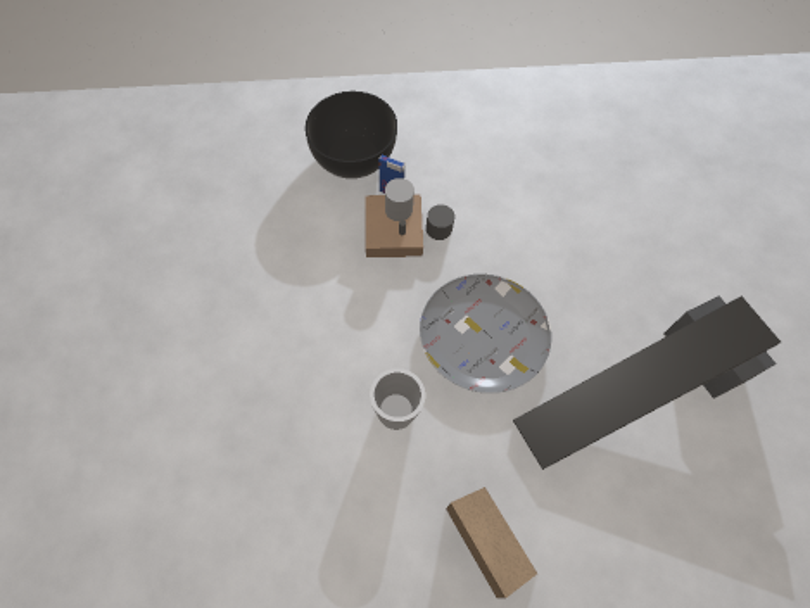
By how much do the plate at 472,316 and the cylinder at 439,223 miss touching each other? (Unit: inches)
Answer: 2
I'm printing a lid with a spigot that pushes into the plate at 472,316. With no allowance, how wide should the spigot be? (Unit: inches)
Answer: 5
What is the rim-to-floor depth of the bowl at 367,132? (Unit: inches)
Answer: 2
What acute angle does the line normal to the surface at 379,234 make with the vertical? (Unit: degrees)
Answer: 0
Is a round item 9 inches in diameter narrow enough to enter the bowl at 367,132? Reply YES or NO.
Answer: NO
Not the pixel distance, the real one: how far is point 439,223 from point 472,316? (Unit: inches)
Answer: 4
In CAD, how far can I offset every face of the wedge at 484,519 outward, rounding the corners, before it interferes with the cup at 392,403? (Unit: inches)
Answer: 3
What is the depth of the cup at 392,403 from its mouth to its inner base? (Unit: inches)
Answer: 2
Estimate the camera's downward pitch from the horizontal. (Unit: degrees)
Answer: 63
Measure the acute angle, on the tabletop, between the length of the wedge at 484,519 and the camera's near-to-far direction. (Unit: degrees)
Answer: 34
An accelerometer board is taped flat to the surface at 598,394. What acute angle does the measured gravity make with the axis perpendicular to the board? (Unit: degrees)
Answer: 15
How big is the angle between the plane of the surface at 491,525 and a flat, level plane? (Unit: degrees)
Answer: 44
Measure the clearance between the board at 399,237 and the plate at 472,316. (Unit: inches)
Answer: 2
